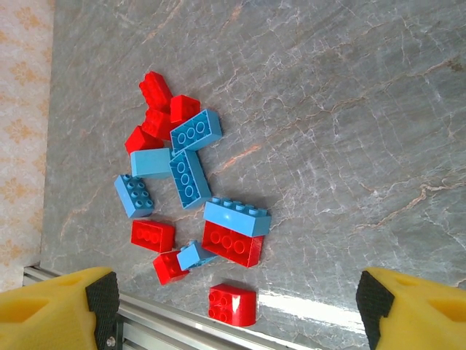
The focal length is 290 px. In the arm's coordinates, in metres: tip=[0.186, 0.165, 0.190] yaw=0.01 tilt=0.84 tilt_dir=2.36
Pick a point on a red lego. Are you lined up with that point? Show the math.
Red lego: pixel (233, 304)
Where the gripper would land if lowered straight down: (370, 233)
Offset right in the picture: about -0.128 m
Offset up in the picture: about -0.077 m
Picture right, in the arm's axes = (cos(yaw), sin(yaw)) = (cos(0.01), sin(0.01)) = (1.000, 0.010)
Picture up, in the arm's axes = (-sin(yaw), cos(yaw)) = (-0.010, 1.000)
Move = offset right * picture right + offset up * picture up = -0.128 * (1.000, 0.010) + (-0.077) * (-0.010, 1.000) = (-0.127, -0.078) m
Target = tip + move = (0.186, 0.165) + (-0.127, -0.078) = (0.059, 0.087) m
Distance to move = sqrt((-0.127)^2 + (-0.078)^2) = 0.149 m
Lined up (within 0.02 m)? 0.149 >= 0.02, so no
